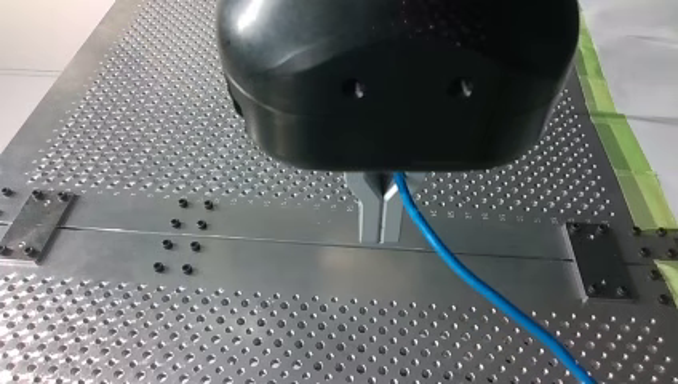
Q1. What's the depth of point (211, 264) in this frame?
A1. 522 mm.

Q2. How far does point (469, 300) lie from the point of view of this shot?
A2. 500 mm.

Q3. Give me the range from the camera to point (24, 253).
A3. 518 mm.

Q4. What's the camera's distance to point (437, 338)?
A4. 471 mm.

Q5. Would you say point (232, 245) is behind point (71, 28), depth-wise, from the camera's view?
A5. No.

